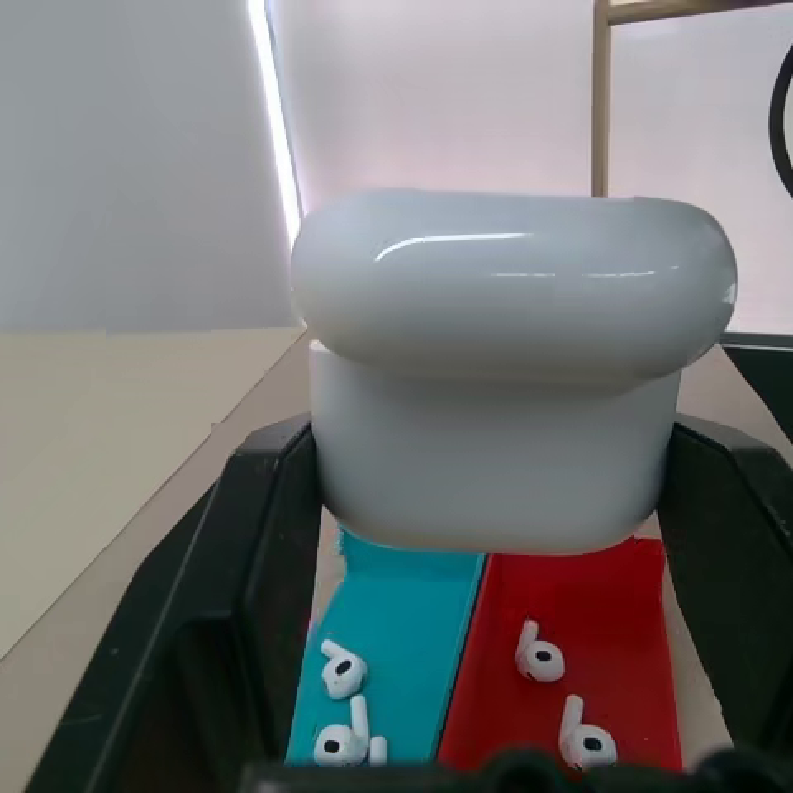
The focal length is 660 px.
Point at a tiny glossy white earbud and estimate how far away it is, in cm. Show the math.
Position in the image: (539, 660)
Opposite edges: (517, 650), (560, 650)
Size in the image = 560 - 517 = 43 px
True size ≈ 1.6 cm
Distance from the camera = focal length · true size / size in the image = 660 · 1.6 / 43 = 24.6 cm
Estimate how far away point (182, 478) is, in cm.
42.2
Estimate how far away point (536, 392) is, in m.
0.081
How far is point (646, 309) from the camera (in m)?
0.068
